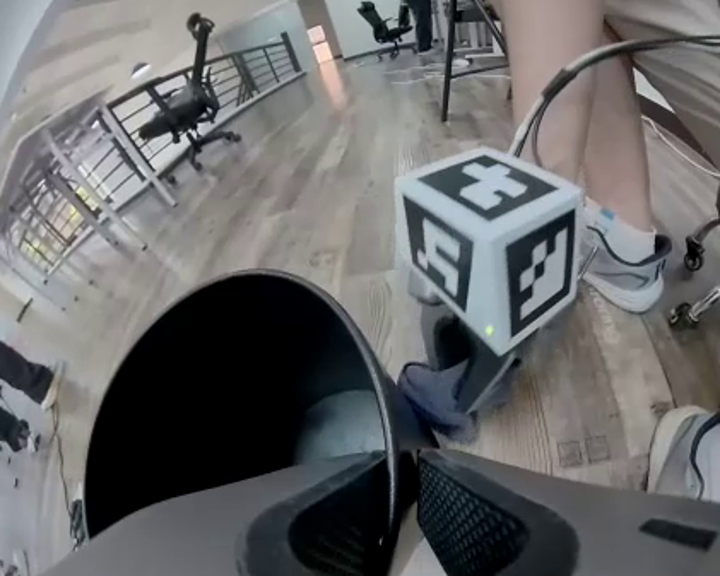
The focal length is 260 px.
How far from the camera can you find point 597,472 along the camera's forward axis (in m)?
0.171

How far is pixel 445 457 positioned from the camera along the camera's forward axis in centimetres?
8.3

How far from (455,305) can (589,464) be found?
0.283m

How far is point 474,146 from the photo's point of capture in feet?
2.311

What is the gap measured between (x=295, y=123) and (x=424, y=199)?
181.7 centimetres

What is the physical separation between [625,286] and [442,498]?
426mm

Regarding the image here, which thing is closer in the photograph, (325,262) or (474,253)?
(474,253)

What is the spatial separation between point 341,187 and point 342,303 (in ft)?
1.422

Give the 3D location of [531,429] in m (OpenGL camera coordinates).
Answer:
(0.200, -0.166, -0.234)

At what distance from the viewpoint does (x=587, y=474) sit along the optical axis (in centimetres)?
17.5

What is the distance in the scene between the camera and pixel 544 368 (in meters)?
0.272

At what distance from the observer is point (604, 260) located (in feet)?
0.928

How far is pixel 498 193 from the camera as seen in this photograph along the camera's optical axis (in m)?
0.099

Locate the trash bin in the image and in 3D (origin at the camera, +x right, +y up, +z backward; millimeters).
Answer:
(219, 404), at (-113, -87, -181)

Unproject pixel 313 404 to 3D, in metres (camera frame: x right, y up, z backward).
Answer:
(-0.039, -0.093, -0.196)

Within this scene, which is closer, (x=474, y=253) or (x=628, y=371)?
(x=474, y=253)

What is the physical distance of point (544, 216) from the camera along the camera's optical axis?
3.44 inches

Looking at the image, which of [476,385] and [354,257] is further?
[354,257]
